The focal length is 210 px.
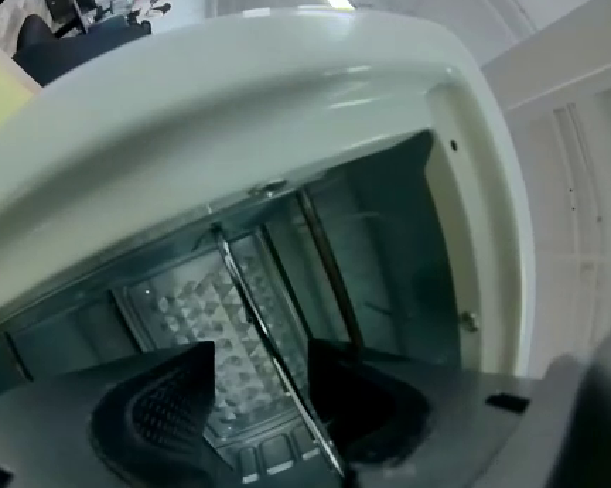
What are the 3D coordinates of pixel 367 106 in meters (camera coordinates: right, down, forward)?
(0.014, -0.028, 0.040)

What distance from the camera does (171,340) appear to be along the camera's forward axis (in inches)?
9.40

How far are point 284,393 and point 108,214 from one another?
37.7 cm

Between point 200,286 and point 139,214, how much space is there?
0.26 meters

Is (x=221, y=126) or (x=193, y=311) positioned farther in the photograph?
(x=193, y=311)

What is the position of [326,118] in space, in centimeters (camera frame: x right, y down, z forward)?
(0.5, -2.4, 3.8)

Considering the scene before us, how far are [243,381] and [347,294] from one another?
0.27 m

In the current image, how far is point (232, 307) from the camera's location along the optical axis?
27.2 cm

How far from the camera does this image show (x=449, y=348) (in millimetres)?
74

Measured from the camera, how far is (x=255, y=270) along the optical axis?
281 mm

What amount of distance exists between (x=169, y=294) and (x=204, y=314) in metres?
0.05

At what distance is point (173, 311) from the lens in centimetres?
24.0

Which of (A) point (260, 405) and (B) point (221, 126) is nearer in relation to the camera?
(B) point (221, 126)

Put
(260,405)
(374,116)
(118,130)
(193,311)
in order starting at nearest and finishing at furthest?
(118,130)
(374,116)
(193,311)
(260,405)

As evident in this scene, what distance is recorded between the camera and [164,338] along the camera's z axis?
0.23 meters

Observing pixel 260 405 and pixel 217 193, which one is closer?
pixel 217 193

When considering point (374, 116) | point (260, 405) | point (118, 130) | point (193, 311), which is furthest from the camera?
point (260, 405)

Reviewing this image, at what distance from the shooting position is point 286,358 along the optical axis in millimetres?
306

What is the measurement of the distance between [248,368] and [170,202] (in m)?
0.32

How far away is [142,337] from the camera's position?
8.49 inches

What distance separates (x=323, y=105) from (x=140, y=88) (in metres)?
0.03

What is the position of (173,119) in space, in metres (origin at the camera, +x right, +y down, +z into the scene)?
(-0.018, -0.018, 0.024)

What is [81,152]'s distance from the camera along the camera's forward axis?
0.02m
